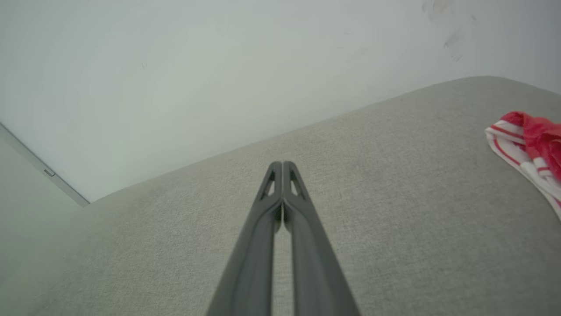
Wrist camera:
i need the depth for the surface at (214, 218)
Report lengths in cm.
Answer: roughly 30.1 centimeters
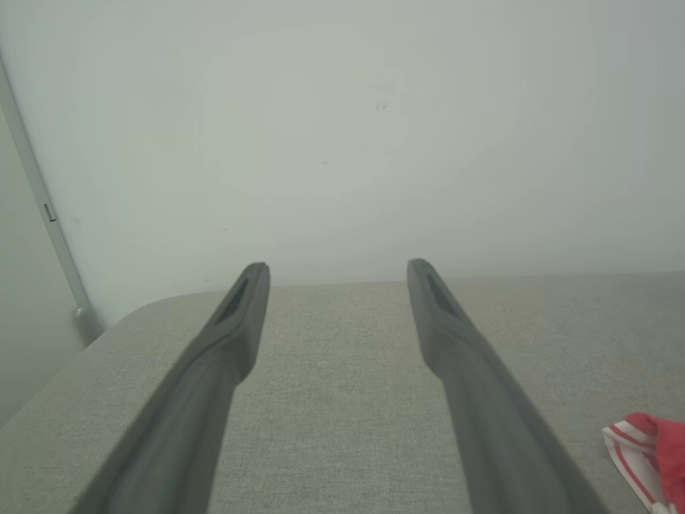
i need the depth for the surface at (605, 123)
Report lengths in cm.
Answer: roughly 58.8 centimeters
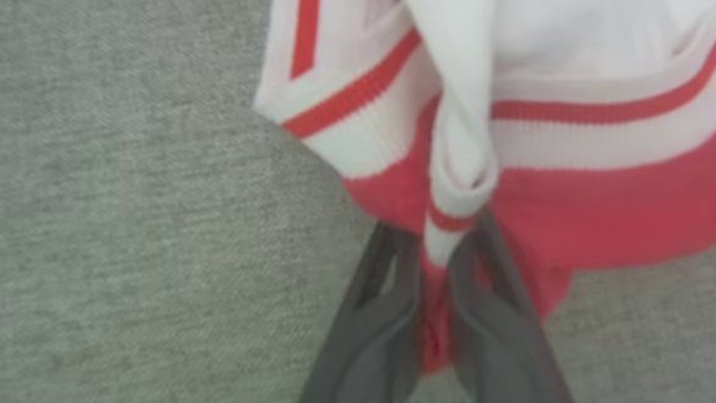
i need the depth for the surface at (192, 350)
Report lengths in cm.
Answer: roughly 11.7 centimeters
